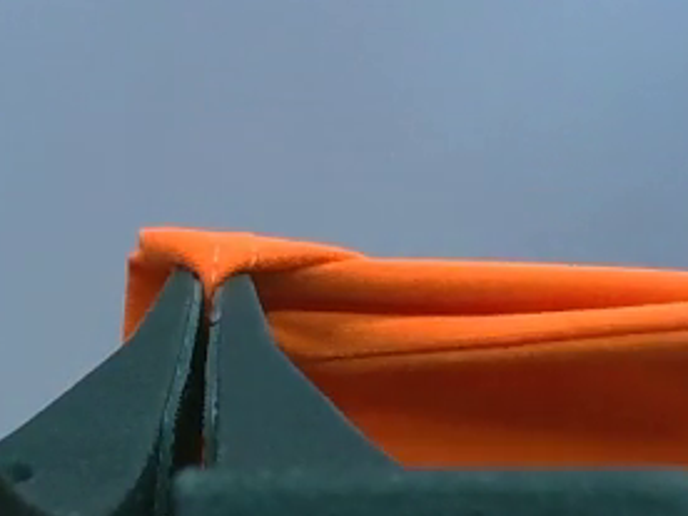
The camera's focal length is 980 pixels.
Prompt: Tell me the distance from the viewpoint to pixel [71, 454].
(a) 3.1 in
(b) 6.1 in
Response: (a) 3.1 in

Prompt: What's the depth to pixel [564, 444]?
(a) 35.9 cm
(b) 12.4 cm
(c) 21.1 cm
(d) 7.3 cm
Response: (c) 21.1 cm

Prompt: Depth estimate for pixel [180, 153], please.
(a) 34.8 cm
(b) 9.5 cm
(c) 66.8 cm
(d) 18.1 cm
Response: (c) 66.8 cm

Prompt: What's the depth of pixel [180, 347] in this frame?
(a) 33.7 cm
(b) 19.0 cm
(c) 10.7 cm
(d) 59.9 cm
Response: (c) 10.7 cm

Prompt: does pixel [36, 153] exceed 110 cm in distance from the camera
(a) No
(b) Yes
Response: (a) No

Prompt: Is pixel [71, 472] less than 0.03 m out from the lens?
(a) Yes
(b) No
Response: (b) No

